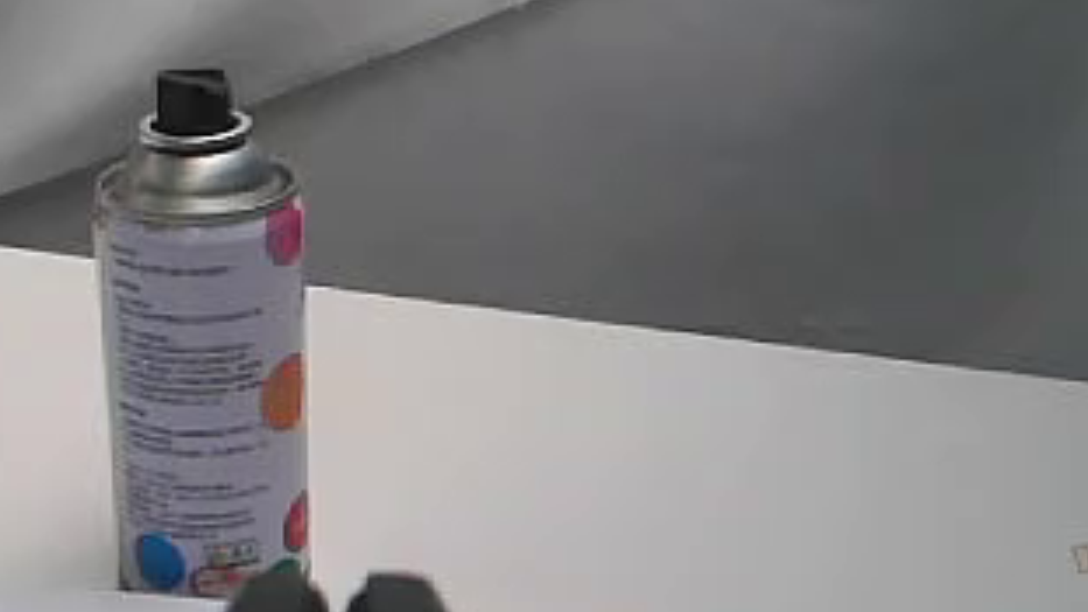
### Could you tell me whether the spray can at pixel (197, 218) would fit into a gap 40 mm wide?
No.

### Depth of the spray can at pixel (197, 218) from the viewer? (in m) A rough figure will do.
Looks like 0.46 m.

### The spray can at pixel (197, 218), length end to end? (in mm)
About 153 mm, I think.

